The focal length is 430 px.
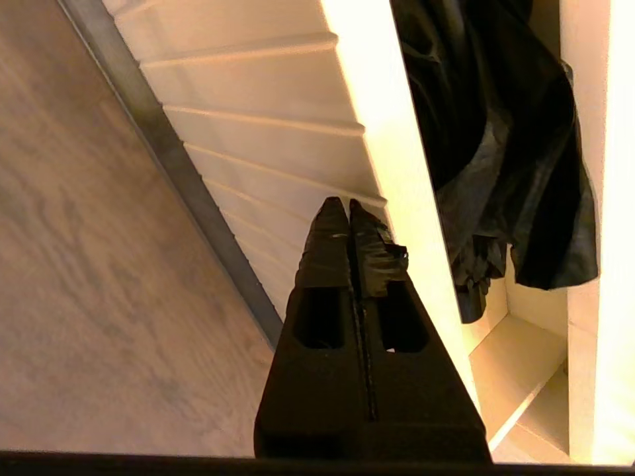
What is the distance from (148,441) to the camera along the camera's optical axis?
22.81 inches

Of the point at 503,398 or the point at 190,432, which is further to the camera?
the point at 190,432

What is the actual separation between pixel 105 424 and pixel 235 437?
0.23 metres

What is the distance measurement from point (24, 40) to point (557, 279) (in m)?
0.49

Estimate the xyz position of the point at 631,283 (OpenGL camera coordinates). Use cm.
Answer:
(18.5, -2.7, -25.3)

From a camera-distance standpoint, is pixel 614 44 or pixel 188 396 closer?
pixel 614 44

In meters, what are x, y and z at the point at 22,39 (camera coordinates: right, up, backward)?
(-0.281, 0.189, -0.394)

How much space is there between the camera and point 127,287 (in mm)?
520

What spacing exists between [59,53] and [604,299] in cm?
50.0

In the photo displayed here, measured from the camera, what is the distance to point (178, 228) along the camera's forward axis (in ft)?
1.78

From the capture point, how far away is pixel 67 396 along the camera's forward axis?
496 mm

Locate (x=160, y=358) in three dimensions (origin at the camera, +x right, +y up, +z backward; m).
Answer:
(-0.213, -0.163, -0.567)

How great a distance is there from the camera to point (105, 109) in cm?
45.4

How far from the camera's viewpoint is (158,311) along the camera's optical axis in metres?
0.55

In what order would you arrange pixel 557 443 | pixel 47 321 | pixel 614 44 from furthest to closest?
pixel 47 321, pixel 557 443, pixel 614 44

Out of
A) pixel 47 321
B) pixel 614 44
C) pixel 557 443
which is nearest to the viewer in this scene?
pixel 614 44

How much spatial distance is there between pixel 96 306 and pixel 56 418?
0.14 m

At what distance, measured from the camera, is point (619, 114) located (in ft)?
0.56

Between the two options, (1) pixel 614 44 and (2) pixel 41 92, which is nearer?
(1) pixel 614 44

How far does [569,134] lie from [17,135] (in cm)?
46.9

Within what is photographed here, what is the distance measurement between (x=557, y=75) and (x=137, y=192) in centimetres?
45.2

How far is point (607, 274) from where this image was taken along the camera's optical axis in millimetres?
221

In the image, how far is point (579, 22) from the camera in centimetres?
15.7
